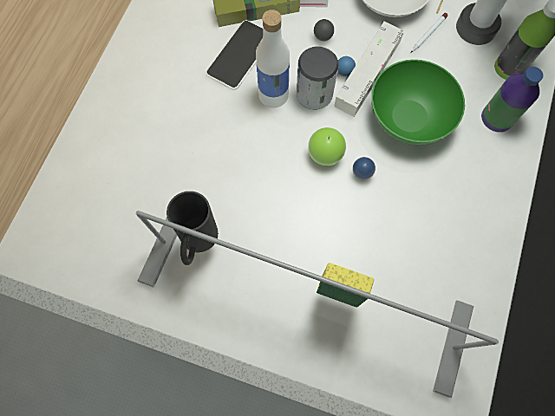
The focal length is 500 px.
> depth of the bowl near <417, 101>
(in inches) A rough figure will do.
40
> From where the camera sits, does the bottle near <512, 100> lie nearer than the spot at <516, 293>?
Yes
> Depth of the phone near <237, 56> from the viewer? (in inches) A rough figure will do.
41
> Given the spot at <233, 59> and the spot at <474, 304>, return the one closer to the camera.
spot at <474, 304>
